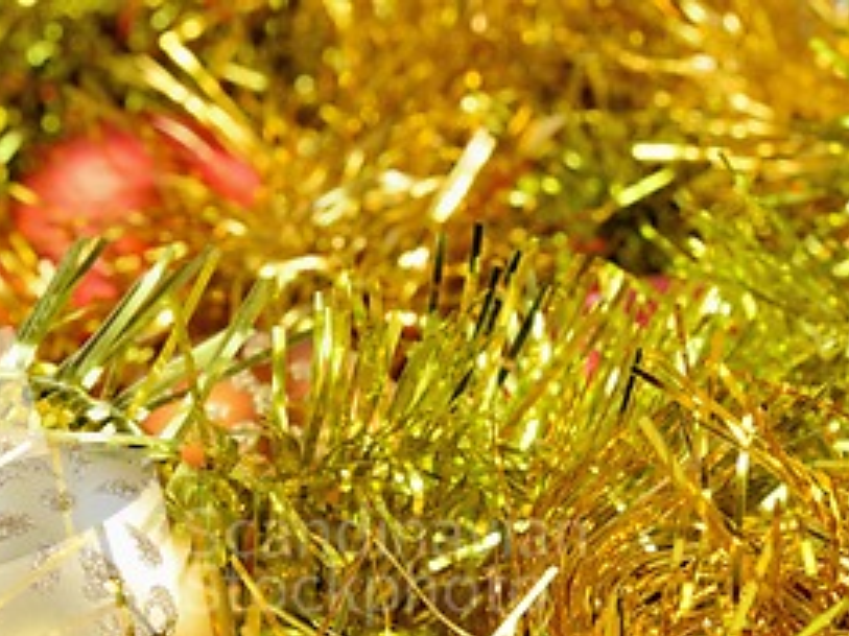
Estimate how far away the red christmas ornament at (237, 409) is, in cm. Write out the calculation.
Opposite edges: (142, 430), (312, 344)
Actual size ≈ 3.1 cm
Size in pixels = √((312 - 142)² + (430 - 344)²) = 191 px
Focal length ≈ 6700 px
Depth = focal length × actual size / size in pixels = 6700 × 3.1 / 191 = 108.7 cm
